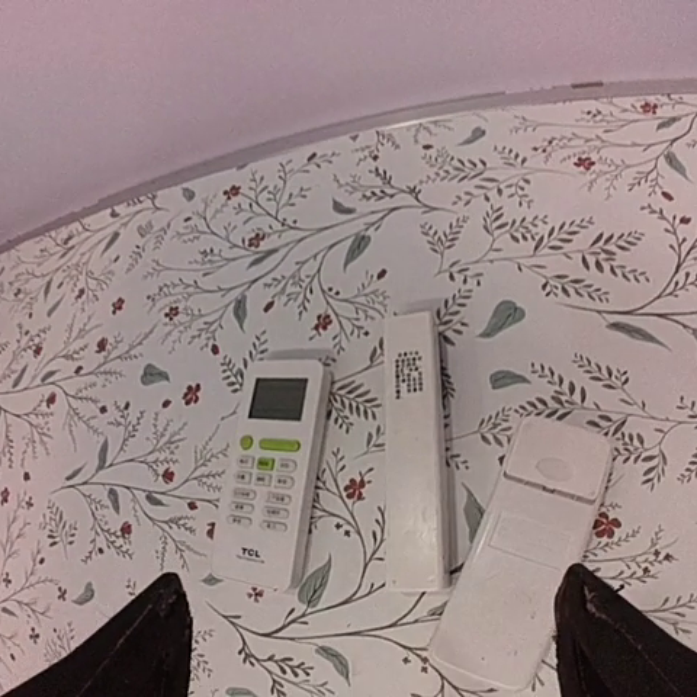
Q1. Planning a pinch grasp on the remote control at pixel column 416, row 471: how wide is it in centimetres? A rough figure will do. Leave out the unit.
A1. 3

